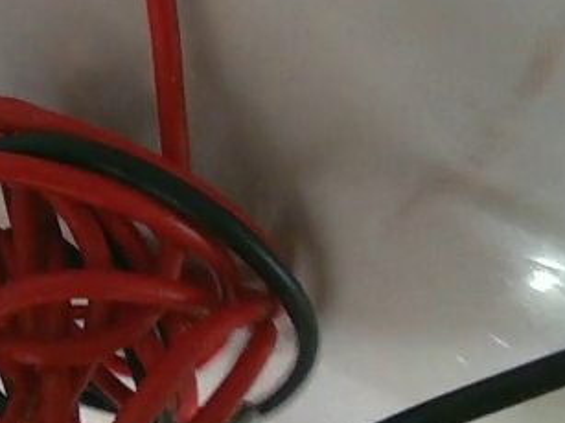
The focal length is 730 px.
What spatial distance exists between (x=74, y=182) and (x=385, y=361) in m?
0.049

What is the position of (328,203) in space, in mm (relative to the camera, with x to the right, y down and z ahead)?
(5, -1, 88)

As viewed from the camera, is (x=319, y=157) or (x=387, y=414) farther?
(x=387, y=414)

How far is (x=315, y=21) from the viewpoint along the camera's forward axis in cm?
7.3

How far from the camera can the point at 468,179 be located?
0.074 m

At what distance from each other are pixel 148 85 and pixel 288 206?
0.078 ft

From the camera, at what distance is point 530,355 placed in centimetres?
8.5

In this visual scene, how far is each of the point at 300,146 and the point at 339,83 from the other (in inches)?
0.44

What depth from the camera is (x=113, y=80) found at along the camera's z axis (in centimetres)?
9.5

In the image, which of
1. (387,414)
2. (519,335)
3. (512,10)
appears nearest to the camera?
(512,10)

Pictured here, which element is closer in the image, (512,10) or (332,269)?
(512,10)

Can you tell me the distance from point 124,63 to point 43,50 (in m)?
0.016

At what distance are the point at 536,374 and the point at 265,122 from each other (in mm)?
41

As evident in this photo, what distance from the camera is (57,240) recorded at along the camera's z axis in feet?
0.312

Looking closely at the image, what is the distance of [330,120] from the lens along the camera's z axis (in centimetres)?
7.9

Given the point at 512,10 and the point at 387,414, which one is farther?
the point at 387,414

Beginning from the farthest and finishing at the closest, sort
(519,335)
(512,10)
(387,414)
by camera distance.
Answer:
(387,414), (519,335), (512,10)

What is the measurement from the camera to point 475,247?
79 mm

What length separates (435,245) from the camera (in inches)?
3.24

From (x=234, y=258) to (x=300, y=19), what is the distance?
0.100 ft

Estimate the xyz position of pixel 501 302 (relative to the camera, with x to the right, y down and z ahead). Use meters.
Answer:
(0.024, 0.010, 0.082)

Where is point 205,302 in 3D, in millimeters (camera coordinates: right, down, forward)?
(-10, 11, 90)

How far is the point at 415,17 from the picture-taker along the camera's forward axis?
6.7cm
